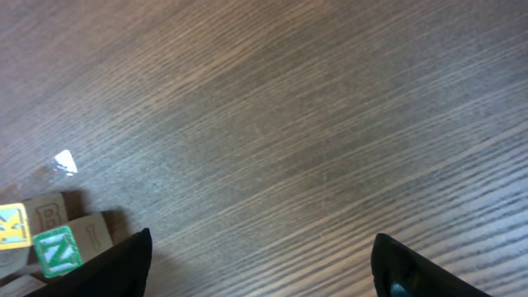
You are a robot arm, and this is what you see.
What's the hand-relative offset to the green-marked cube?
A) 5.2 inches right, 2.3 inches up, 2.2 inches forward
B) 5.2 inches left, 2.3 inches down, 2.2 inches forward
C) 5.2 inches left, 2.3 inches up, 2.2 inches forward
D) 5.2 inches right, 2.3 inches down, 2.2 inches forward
B
